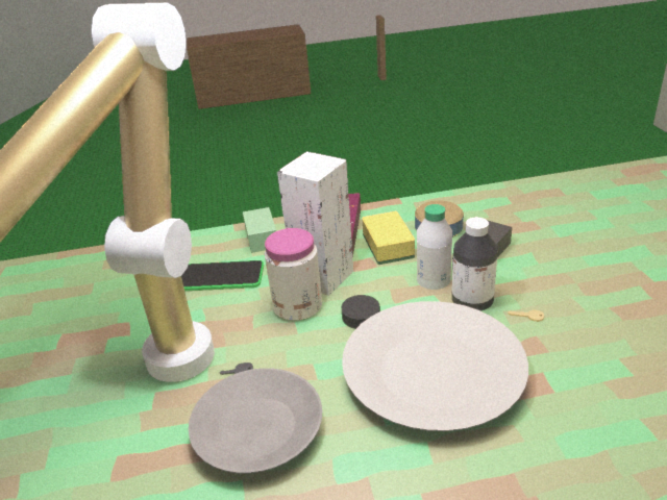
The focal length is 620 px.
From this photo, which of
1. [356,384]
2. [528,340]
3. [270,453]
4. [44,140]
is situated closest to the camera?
[44,140]

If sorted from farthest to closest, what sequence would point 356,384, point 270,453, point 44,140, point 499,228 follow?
point 499,228 → point 356,384 → point 270,453 → point 44,140

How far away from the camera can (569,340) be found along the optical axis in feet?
2.755

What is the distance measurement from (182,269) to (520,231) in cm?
60.0

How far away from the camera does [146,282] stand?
0.758 metres

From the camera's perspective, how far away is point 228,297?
97.8cm

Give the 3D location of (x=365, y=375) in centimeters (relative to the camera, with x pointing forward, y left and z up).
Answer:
(79.5, -4.1, -16.2)

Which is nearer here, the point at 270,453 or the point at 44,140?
the point at 44,140

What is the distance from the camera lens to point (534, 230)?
1.075 m

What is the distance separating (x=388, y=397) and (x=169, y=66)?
1.547ft

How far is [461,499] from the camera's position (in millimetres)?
650

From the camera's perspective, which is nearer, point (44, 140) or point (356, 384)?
point (44, 140)

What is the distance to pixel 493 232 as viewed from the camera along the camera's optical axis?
101.7 cm

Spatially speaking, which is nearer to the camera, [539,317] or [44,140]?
[44,140]

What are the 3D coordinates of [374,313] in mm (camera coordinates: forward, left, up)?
(888, -59, -91)

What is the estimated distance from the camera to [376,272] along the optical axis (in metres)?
1.005

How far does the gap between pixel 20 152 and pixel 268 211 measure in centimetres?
55.1

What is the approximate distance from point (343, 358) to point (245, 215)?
411 millimetres

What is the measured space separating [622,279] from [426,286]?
0.974 ft

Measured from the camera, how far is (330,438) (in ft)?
2.397

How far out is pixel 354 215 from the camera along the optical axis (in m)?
1.093

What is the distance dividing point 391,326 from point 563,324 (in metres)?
0.241

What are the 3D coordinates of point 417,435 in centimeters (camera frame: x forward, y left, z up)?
(72.4, -9.8, -21.8)
